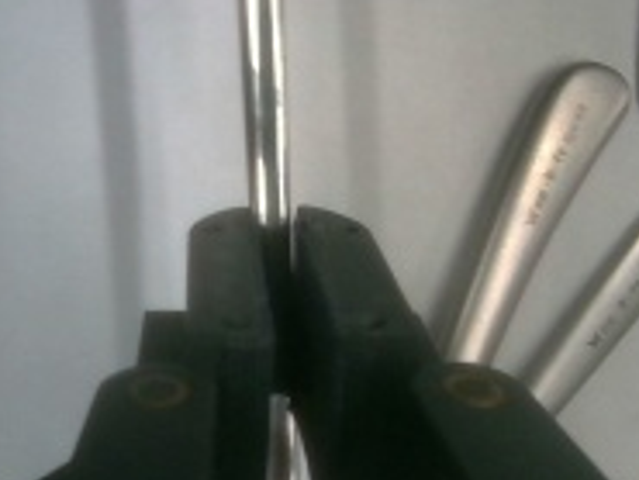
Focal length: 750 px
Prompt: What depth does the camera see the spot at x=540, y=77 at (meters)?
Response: 0.174 meters.

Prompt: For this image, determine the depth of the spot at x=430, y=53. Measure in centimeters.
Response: 16.7 centimeters.

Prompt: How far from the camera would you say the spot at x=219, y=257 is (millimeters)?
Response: 82 millimeters.

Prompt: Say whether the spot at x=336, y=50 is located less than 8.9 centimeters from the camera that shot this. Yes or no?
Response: No.

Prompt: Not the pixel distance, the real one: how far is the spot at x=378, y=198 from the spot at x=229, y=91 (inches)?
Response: 1.6 inches.

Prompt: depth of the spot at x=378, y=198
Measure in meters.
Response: 0.166 meters.

